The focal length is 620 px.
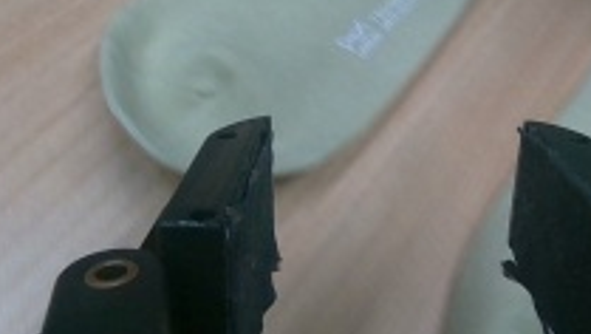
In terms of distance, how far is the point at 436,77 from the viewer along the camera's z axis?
18.3 cm

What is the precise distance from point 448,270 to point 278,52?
0.08m

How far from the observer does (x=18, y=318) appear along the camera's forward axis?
0.15 metres

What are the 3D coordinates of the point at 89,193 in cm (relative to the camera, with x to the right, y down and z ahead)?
(-5.3, 0.7, 16.4)

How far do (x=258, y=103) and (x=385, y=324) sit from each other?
0.232 ft

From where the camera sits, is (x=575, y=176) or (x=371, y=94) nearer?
(x=575, y=176)

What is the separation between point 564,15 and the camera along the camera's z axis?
0.642 feet

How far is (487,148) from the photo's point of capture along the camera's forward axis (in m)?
0.17

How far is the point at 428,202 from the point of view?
0.17 metres

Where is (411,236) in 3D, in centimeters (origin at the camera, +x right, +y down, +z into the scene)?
(3.1, 1.8, 16.3)

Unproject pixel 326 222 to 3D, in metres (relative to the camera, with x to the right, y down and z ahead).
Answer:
(0.009, 0.015, 0.163)

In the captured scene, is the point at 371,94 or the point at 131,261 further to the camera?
the point at 371,94

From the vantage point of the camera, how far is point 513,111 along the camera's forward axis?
18.0 centimetres

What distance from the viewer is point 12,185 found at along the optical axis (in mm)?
164

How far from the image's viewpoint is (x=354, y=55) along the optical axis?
0.608 ft

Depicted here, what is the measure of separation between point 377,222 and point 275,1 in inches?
3.06

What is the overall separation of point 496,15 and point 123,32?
0.12 m

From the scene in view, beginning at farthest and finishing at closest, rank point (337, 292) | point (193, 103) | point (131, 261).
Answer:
point (193, 103) > point (337, 292) > point (131, 261)

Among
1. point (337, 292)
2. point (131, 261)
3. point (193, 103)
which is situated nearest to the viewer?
point (131, 261)

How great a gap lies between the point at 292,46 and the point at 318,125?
0.091 ft

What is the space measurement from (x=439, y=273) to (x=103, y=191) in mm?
90

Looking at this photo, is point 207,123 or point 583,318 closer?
point 583,318

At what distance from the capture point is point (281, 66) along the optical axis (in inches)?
7.18
